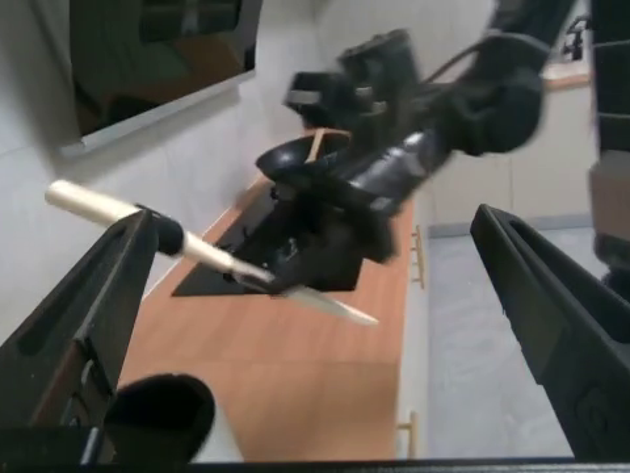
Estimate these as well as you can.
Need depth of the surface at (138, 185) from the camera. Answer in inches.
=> 37.9 inches.
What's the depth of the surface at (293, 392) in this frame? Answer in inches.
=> 23.5 inches.
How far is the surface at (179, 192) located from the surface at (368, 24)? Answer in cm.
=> 157.2 centimetres.
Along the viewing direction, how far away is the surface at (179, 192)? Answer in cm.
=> 111.8 centimetres.
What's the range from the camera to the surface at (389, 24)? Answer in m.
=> 2.112 metres.
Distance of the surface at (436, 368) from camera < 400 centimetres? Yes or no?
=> Yes.
